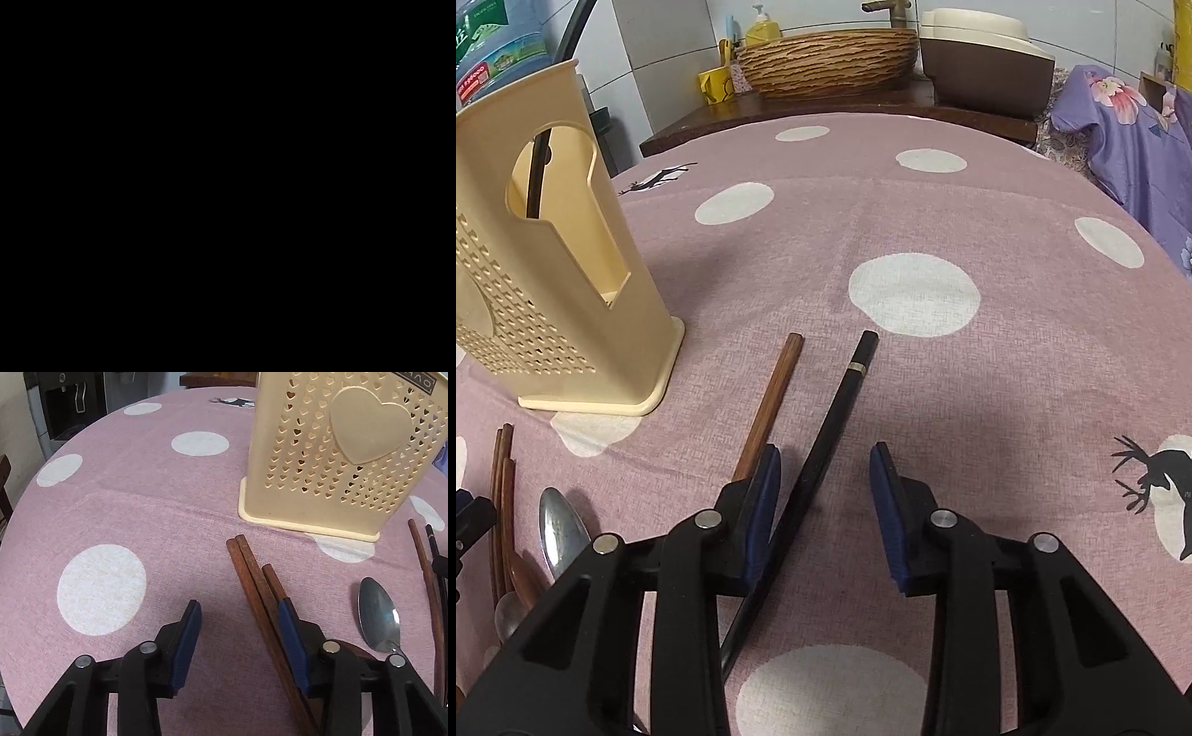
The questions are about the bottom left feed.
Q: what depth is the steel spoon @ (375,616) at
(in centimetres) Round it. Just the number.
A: 12
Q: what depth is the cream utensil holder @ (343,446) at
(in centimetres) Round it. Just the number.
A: 11
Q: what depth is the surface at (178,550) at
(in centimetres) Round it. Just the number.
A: 16
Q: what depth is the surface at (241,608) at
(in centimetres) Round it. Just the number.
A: 13
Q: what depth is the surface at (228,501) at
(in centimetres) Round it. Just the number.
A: 19
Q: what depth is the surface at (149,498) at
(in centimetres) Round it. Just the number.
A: 19
